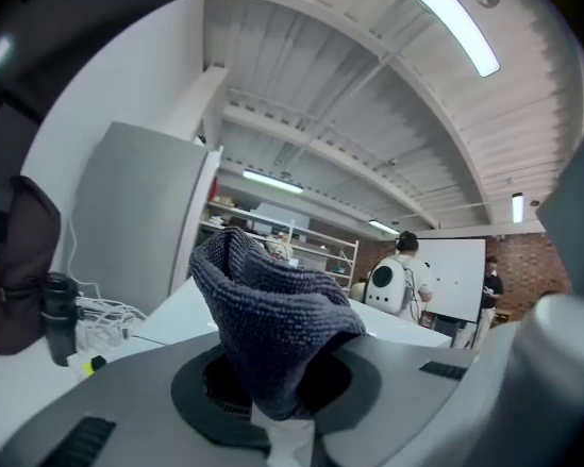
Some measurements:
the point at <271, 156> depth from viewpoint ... 297 centimeters
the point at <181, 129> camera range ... 103 centimeters
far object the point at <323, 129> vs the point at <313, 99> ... the point at <323, 129>
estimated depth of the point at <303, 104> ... 171 centimeters
